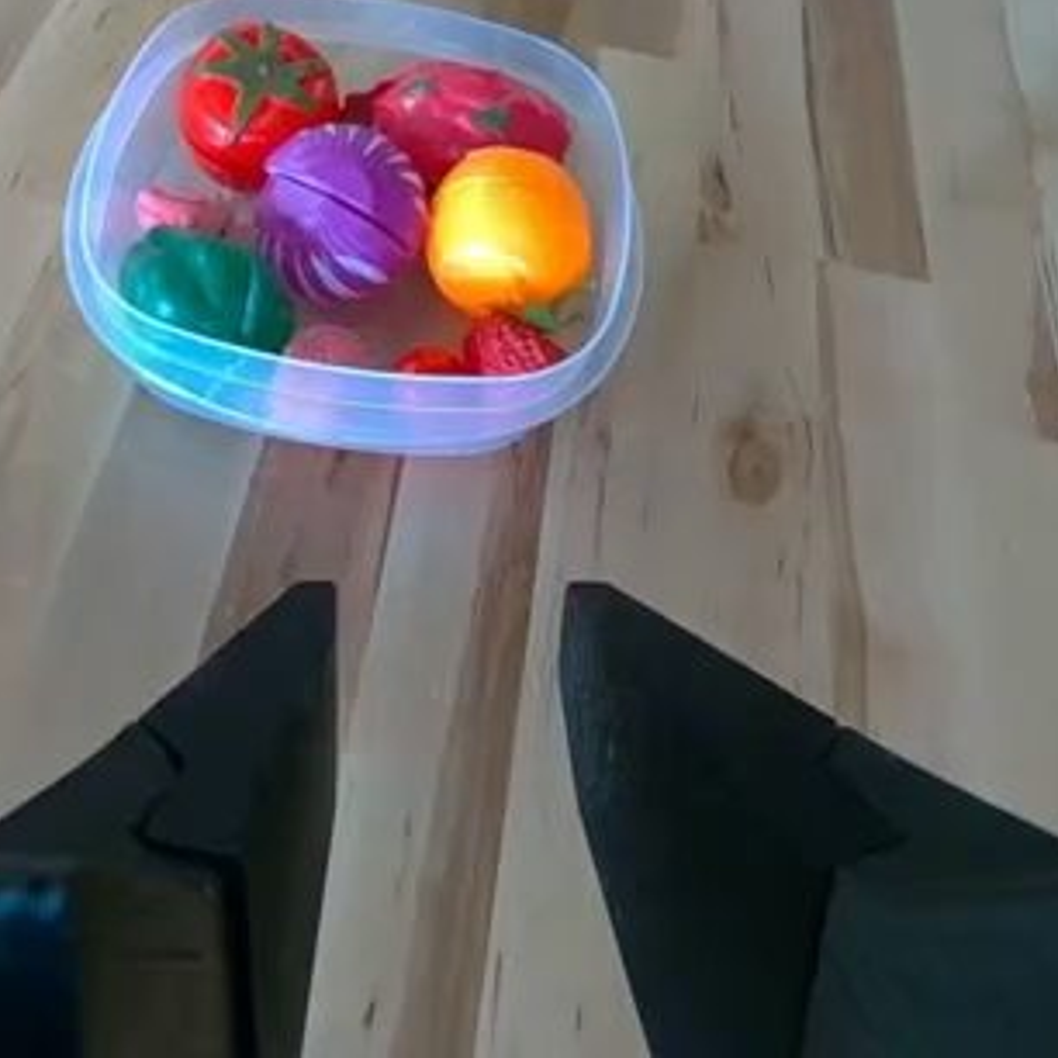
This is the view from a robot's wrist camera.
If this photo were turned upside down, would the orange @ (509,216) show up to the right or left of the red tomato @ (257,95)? left
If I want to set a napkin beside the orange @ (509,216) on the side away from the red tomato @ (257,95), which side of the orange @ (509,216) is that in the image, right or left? right
